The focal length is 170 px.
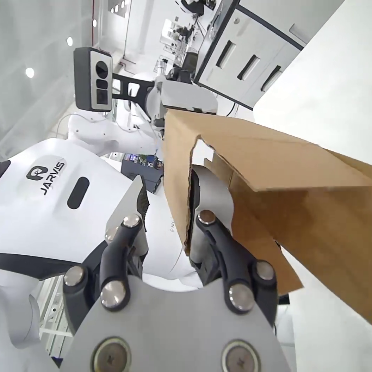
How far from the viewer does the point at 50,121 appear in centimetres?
455.4

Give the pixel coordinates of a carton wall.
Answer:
(178, 183)

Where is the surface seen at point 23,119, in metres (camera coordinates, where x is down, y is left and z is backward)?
(-1.564, 3.860, -3.636)

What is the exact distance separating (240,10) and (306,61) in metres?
0.37

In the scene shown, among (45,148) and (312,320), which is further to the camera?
(45,148)

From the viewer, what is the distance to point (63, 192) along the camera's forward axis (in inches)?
11.78

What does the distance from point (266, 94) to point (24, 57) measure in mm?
5021

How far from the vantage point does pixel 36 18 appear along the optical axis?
2946mm

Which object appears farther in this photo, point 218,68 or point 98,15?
point 98,15

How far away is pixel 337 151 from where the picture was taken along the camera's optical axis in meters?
0.33

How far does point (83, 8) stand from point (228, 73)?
638.1cm

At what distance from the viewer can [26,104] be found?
140.02 inches

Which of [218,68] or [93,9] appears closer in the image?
[218,68]

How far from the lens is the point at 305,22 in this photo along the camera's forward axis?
59.0 cm

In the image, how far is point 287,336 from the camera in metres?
0.66

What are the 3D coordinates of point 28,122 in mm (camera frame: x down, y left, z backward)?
(-1561, 3898, -3821)

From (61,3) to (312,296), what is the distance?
20.969 ft

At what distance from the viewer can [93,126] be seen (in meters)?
0.45
